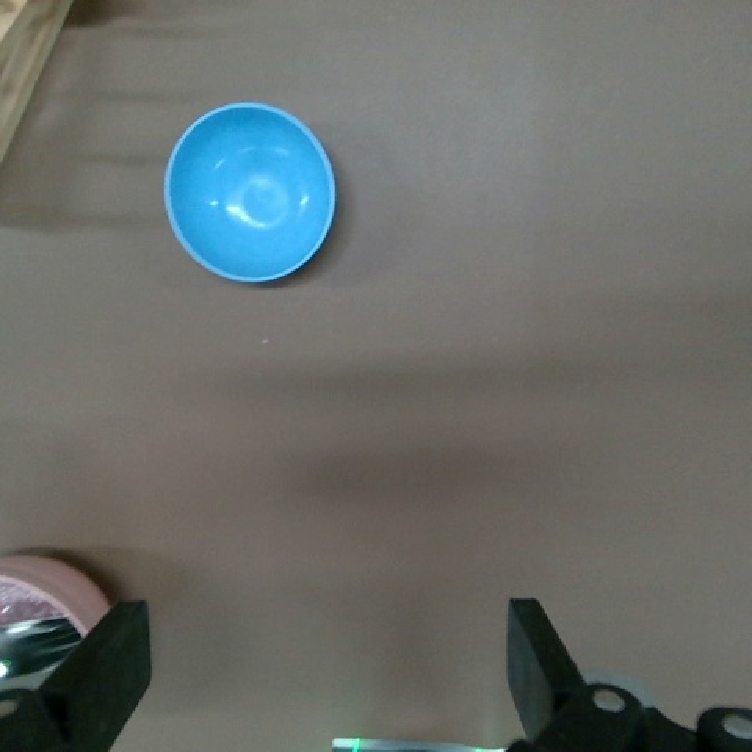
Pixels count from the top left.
- the blue bowl @ (249, 184) real width: 13 cm
- the blue bowl @ (249, 184) camera distance: 50 cm
